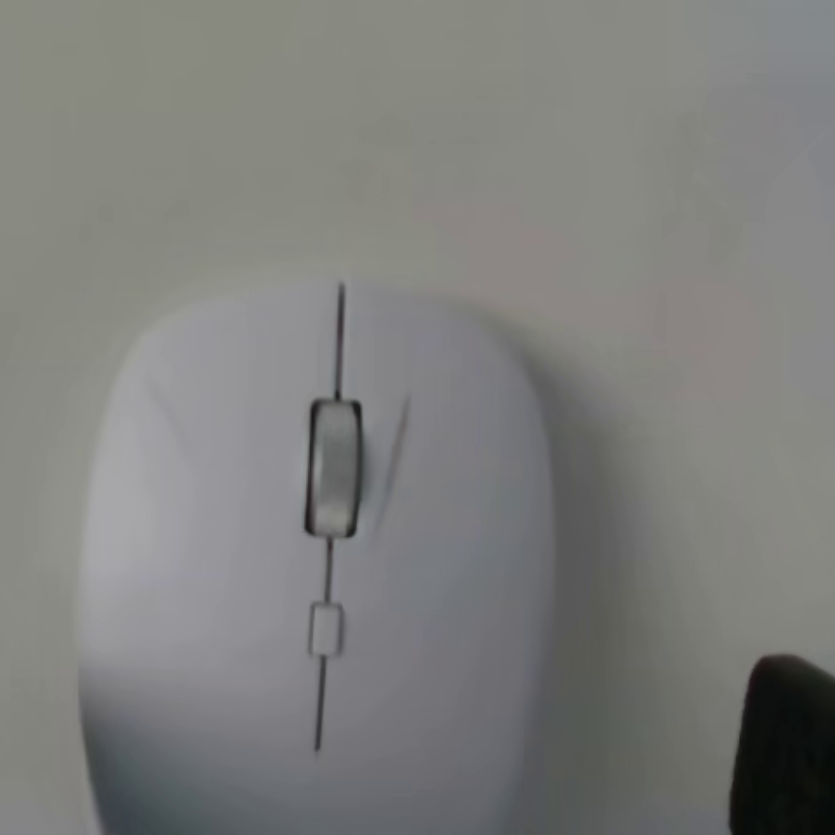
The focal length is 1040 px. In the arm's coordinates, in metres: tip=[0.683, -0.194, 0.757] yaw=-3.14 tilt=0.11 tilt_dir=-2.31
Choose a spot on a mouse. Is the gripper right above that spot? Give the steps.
Mouse: pixel (319, 574)
Spot straight below the gripper: (326, 634)
Gap right in the image ≈ -0.001 m
Gap up in the image ≈ 0.007 m
Image right, in the arm's axes = (cos(yaw), sin(yaw)) = (cos(-3.14), sin(-3.14)) = (-1.000, -0.002)
Image up, in the arm's axes = (-sin(yaw), cos(yaw)) = (0.002, -1.000)
Move = gap right × image right + gap up × image up = -0.001 × (-1.000, -0.002) + 0.007 × (0.002, -1.000) = (0.001, -0.007) m
New position = tip + move = (0.683, -0.194) + (0.001, -0.007) = (0.684, -0.201) m
Distance to move = √(0.001² + (-0.007)²) = 0.007 m
Lined up (within 0.02 m)? 0.007 < 0.02, so yes
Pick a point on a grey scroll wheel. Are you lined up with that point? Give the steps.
Grey scroll wheel: pixel (334, 467)
Spot straight below the gripper: (326, 634)
Gap right in the image ≈ 0.002 m
Gap up in the image ≈ 0.020 m
Image right, in the arm's axes = (cos(yaw), sin(yaw)) = (cos(-3.14), sin(-3.14)) = (-1.000, -0.002)
Image up, in the arm's axes = (-sin(yaw), cos(yaw)) = (0.002, -1.000)
Move = gap right × image right + gap up × image up = 0.002 × (-1.000, -0.002) + 0.020 × (0.002, -1.000) = (-0.002, -0.020) m
New position = tip + move = (0.683, -0.194) + (-0.002, -0.020) = (0.681, -0.214) m
Distance to move = √((-0.002)² + (-0.020)²) = 0.02010 m
Lined up (within 0.02 m)? 0.02010 ≥ 0.02, so no
